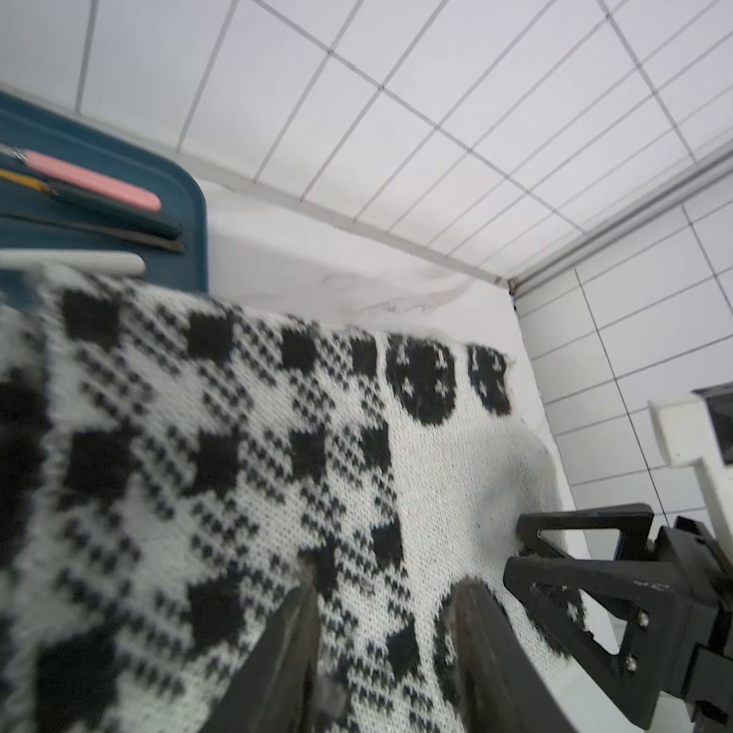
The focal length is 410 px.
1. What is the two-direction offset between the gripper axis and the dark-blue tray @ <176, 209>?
0.164 m to the left and 0.039 m up
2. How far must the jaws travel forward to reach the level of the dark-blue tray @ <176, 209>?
0.316 m
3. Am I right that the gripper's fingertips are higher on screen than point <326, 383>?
no
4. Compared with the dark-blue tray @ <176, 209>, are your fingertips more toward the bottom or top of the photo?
bottom
